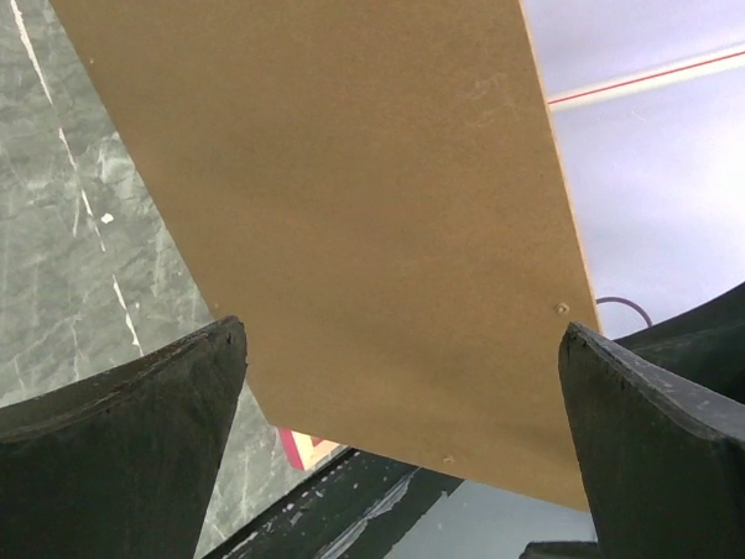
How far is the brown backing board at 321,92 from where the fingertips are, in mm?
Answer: approximately 138 millimetres
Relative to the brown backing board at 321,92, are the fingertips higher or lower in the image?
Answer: lower
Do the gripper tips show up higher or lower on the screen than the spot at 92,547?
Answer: higher
